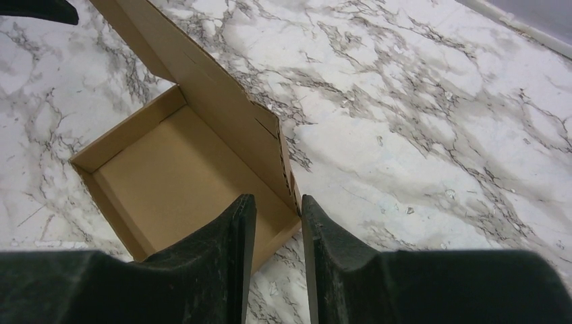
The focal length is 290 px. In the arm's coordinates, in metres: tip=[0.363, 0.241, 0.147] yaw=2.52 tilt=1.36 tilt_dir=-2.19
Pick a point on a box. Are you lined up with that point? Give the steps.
Box: at (195, 152)
Spot straight below the gripper: (287, 253)
Offset right in the picture ≈ -0.097 m
Offset up in the picture ≈ 0.104 m
Picture right, in the arm's axes = (cos(yaw), sin(yaw)) = (cos(2.52), sin(2.52)) = (-0.813, 0.582)
Picture up, in the arm's axes = (-sin(yaw), cos(yaw)) = (-0.582, -0.813)
Move = offset right × picture right + offset up × picture up = -0.097 × (-0.813, 0.582) + 0.104 × (-0.582, -0.813) = (0.018, -0.141) m
Target = tip + move = (0.363, 0.241) + (0.018, -0.141) = (0.381, 0.100) m
Length of the move = √(0.018² + (-0.141)²) = 0.142 m
Lined up (within 0.02 m)? 0.142 ≥ 0.02, so no
